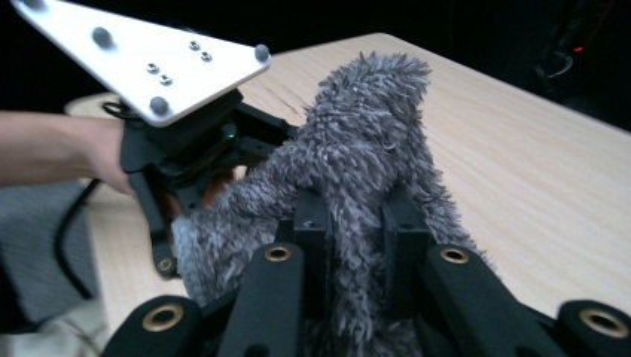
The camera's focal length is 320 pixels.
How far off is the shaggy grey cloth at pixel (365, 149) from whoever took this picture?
Looks like 85 millimetres.
